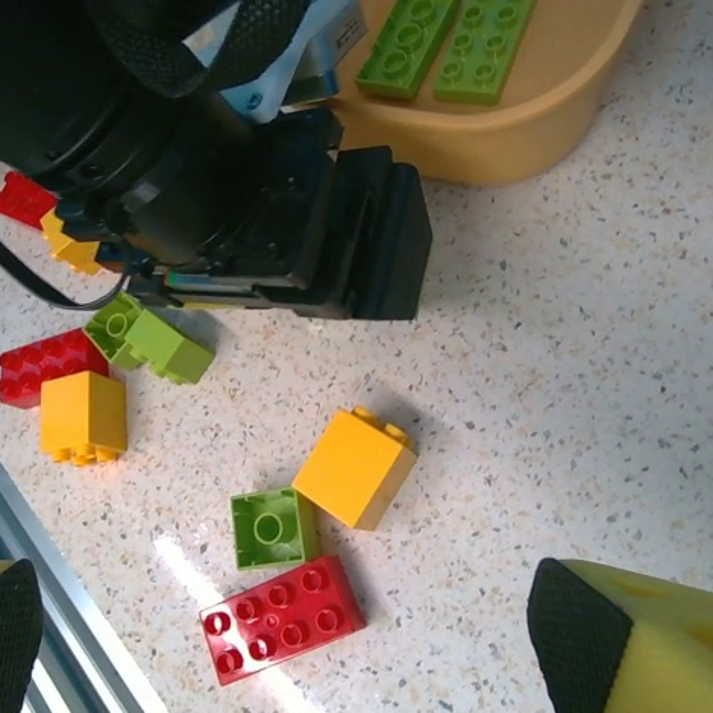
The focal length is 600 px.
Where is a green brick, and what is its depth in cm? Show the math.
Position in the image: (273, 528)
Opposite edges: (234, 531), (316, 522)
Apparent span = √((316 - 234)² + (531 - 522)²) = 82 px
Real span ≈ 3.6 cm
Depth = focal length × real span / apparent span = 600 × 3.6 / 82 = 26.3 cm
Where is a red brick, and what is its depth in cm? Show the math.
Position in the image: (282, 619)
Opposite edges: (208, 649), (350, 588)
Apparent span = √((350 - 208)² + (649 - 588)²) = 155 px
Real span ≈ 6.6 cm
Depth = focal length × real span / apparent span = 600 × 6.6 / 155 = 25.5 cm
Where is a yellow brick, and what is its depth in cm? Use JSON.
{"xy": [357, 468], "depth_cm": 23.5}
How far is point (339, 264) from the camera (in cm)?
18.7
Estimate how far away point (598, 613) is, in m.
0.07
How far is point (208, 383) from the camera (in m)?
0.31
